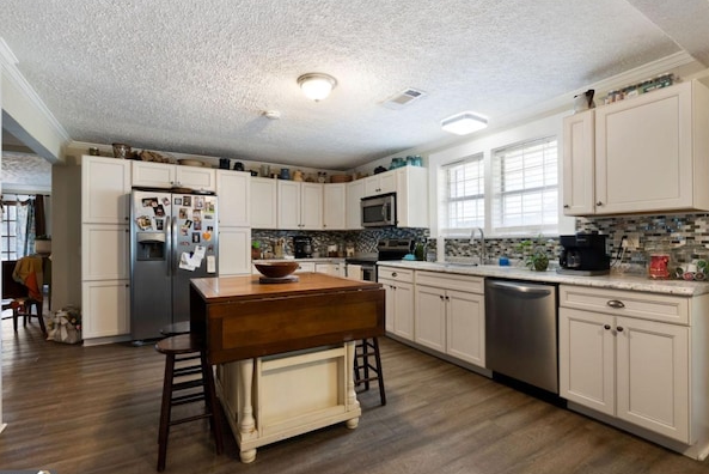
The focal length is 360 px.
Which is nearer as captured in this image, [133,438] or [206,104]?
[133,438]

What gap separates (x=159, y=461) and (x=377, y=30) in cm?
259

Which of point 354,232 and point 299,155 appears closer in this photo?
point 299,155

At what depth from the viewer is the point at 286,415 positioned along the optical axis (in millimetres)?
2010

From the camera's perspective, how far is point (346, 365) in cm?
211

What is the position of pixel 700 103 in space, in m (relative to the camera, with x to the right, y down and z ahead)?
(2.04, -0.79, 2.05)

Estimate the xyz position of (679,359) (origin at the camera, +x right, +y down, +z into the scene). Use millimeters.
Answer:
(1693, 638, 1798)

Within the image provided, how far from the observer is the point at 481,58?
94.0 inches

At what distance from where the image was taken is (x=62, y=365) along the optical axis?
334 centimetres

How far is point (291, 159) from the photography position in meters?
5.35

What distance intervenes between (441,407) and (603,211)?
1749 mm

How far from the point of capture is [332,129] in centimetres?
395

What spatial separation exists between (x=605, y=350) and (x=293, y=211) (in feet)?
14.0

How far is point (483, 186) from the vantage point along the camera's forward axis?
148 inches

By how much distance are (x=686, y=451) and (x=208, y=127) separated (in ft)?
14.9

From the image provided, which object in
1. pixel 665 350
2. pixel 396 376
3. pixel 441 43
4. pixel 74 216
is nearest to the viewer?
pixel 665 350

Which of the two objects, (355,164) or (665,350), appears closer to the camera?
(665,350)

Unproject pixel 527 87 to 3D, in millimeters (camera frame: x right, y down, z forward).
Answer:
(1390, -1190, 2817)

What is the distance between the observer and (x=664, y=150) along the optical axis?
6.97ft

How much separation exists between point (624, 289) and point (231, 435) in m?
2.44

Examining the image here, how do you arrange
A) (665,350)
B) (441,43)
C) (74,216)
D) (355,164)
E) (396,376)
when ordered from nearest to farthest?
(665,350), (441,43), (396,376), (74,216), (355,164)

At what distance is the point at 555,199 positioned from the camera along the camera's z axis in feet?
10.1

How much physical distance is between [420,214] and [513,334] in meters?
2.09
